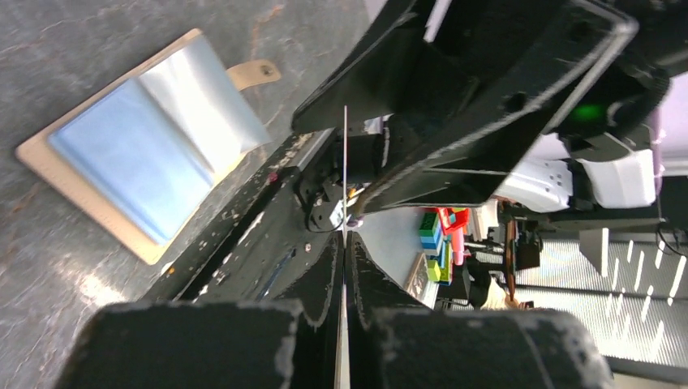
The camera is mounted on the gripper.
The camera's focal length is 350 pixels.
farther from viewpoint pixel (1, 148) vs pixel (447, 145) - Pixel (1, 148)
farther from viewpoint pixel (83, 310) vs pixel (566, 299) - Pixel (566, 299)
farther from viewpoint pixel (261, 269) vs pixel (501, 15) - Pixel (261, 269)
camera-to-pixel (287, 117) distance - 0.391 m
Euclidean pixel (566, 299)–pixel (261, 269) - 4.832 m
